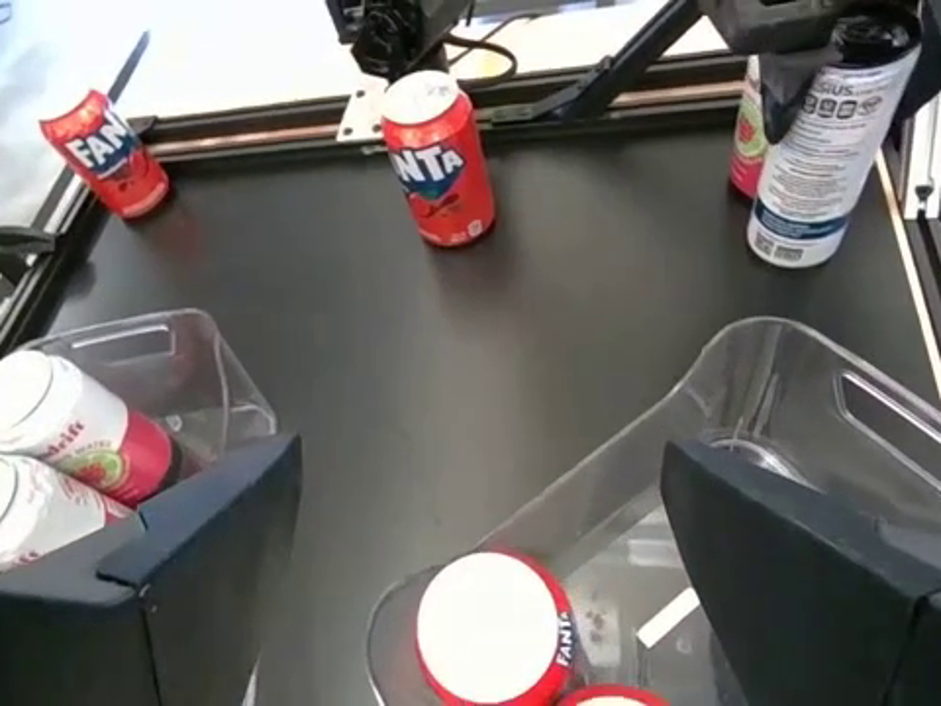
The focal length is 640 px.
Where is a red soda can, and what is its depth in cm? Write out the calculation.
Location: (99, 146)
Endpoints: (71, 110), (147, 209)
Apparent size = √((147 − 71)² + (209 − 110)²) = 125 px
Actual size ≈ 11.2 cm
Distance from the camera = focal length × actual size ÷ apparent size = 640 × 11.2 ÷ 125 = 57.3 cm
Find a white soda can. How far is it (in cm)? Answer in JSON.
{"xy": [12, 510], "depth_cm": 33.3}
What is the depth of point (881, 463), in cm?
35.5
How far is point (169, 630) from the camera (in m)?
0.064
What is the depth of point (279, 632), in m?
0.390
